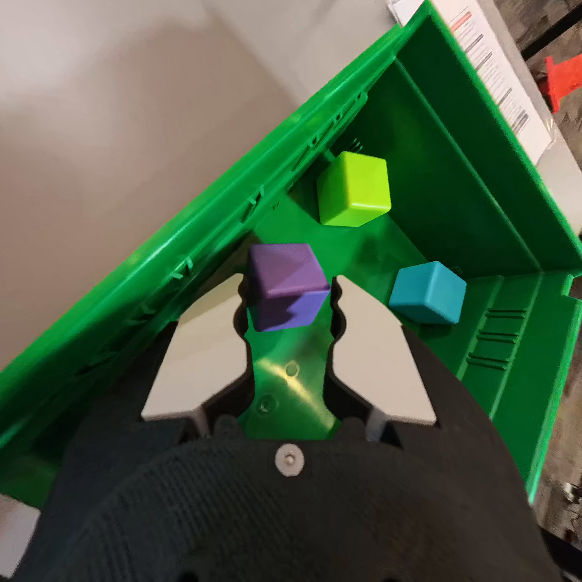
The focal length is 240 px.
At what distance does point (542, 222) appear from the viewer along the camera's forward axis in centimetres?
17.4

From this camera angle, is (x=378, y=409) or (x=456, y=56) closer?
(x=378, y=409)

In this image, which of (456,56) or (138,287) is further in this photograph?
(456,56)

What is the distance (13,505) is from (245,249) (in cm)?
18.9

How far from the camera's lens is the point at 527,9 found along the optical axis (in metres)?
1.938

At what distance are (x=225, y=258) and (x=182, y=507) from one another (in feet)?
0.453

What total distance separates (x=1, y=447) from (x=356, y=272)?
218 millimetres

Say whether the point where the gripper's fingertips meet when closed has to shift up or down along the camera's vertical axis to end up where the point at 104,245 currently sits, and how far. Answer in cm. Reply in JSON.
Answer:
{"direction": "up", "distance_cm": 2.1}

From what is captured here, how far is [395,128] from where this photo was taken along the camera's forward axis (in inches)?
7.18

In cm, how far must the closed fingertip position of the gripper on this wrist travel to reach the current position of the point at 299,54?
21.9

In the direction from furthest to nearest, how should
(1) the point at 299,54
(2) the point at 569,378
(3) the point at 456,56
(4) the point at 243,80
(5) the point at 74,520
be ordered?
1. (2) the point at 569,378
2. (1) the point at 299,54
3. (4) the point at 243,80
4. (3) the point at 456,56
5. (5) the point at 74,520

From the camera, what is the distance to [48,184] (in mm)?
143

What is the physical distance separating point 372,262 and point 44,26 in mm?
275

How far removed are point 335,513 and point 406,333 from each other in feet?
0.206

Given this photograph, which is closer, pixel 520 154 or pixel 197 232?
pixel 197 232

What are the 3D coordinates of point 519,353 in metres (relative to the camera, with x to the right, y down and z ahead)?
(0.161, 0.044, 0.172)

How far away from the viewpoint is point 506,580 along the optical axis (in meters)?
0.037

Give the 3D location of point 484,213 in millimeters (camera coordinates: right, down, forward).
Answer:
(152, -61, 191)

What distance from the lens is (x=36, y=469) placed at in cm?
9.6

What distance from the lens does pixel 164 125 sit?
0.171 m

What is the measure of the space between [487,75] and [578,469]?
260.1cm

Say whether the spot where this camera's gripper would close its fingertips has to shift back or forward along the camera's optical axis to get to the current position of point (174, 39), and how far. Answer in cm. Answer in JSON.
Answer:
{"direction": "forward", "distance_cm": 3.2}

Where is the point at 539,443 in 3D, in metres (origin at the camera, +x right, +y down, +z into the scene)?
(0.139, 0.085, 0.137)

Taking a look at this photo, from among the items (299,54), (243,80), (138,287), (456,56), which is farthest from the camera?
(299,54)

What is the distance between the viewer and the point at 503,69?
13.85 inches

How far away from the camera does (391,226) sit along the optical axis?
0.241 meters

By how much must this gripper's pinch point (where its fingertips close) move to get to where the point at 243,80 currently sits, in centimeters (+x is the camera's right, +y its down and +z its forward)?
(-3.8, -16.3, 5.1)
